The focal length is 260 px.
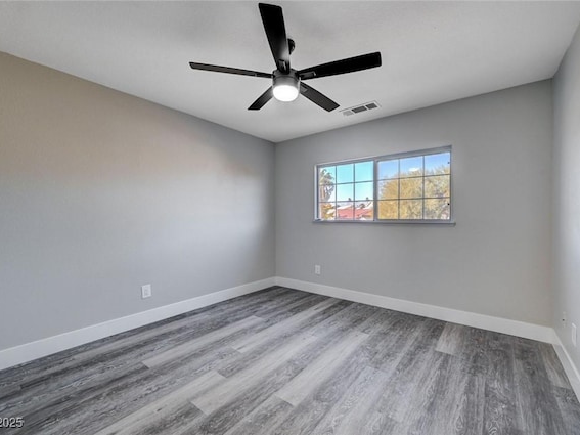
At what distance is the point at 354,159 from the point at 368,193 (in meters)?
0.54

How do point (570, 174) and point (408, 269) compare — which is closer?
point (570, 174)

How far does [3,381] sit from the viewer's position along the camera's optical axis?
189 cm

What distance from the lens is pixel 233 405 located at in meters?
1.63

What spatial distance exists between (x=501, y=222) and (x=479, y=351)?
1.27m

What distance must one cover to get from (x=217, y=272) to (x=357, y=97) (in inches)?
111

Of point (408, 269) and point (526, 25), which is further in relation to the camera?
point (408, 269)

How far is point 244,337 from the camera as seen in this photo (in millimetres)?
2552

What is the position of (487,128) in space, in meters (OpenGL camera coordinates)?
(2.05, 0.92, -2.66)

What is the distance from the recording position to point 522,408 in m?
1.57

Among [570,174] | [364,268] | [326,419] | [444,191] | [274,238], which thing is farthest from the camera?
[274,238]

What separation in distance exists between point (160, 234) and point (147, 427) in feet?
6.43

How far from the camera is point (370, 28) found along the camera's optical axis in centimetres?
177

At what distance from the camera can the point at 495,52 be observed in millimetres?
2006

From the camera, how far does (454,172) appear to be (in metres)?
2.85

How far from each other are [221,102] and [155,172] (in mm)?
1088

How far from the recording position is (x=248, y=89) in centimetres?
261

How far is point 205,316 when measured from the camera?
121 inches

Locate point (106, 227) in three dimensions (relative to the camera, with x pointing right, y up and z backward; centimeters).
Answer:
(-183, -10, -260)

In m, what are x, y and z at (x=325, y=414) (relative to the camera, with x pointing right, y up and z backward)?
(0.22, -1.19, -1.56)

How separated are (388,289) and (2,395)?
140 inches

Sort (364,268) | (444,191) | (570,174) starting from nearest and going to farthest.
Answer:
(570,174), (444,191), (364,268)

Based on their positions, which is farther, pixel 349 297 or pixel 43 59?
pixel 349 297
